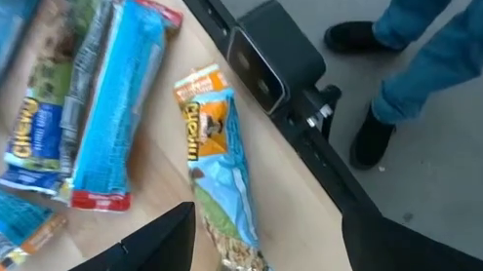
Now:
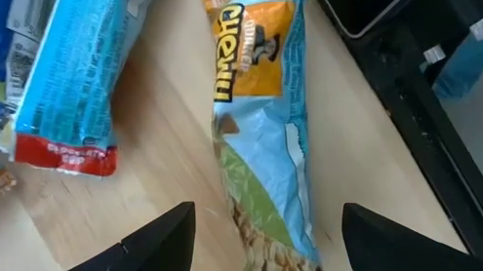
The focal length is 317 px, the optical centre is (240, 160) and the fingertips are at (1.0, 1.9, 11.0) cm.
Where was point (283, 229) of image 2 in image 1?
[235, 230]
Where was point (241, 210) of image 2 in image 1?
[210, 222]
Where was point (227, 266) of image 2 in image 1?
[209, 265]
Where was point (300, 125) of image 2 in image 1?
[242, 167]
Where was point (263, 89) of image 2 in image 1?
[216, 150]
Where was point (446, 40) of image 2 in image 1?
[312, 114]
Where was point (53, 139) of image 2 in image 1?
[93, 191]
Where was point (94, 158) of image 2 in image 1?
[116, 200]
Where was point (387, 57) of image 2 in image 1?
[293, 121]
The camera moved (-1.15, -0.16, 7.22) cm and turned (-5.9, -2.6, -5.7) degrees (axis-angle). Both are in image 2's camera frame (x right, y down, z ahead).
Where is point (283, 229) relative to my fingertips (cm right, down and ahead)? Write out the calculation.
Same point in image 1: (235, 230)
Lens distortion: small
With the camera's turn undone = (235, 230) rotated by (5.9, 2.6, 5.7) degrees = (244, 196)
Shift in x = 244 - 283 = -39 px
Pixels from centre = 244 - 240 = 4 px
Depth = (focal length · move right - pixels from centre · move ahead) / shift = (317 · (-1.15) - 4 · 7.22) / (-39) = (-364.55 - 28.88) / (-39) = -393.43 / (-39) = 10.1 cm
Right of the camera = (x - centre x) · depth / focal length = (283 - 240) · 10.1 / 317 = 1.4 cm
Down from the camera = (y - centre y) · depth / focal length = (229 - 160) · 10.1 / 317 = 2.2 cm
Offset = (right, down, depth) - fingertips = (1.4, 2.2, 10.1) - (1.0, 1.9, 11.0) = (0.4, 0.3, -0.9) cm
Between the fingers? yes
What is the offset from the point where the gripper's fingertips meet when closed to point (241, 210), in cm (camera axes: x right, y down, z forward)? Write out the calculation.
Same point in image 1: (210, 222)
Lens distortion: small
With the camera's turn undone = (210, 222) rotated by (5.9, 2.6, 5.7) degrees = (220, 186)
Shift in y = 186 - 210 = -24 px
Pixels from centre = 186 - 160 = 26 px
Depth = (focal length · move down - pixels from centre · move ahead) / shift = (317 · (-0.16) - 26 · 7.22) / (-24) = (-50.72 - 187.72) / (-24) = -238.44 / (-24) = 9.9 cm
Right of the camera = (x - centre x) · depth / focal length = (241 - 240) · 9.9 / 317 = 0.0 cm
Down from the camera = (y - centre y) · depth / focal length = (210 - 160) · 9.9 / 317 = 1.6 cm
Offset = (right, down, depth) - fingertips = (0.0, 1.6, 9.9) - (1.0, 1.9, 11.0) = (-1.0, -0.3, -1.1) cm
Between the fingers? yes
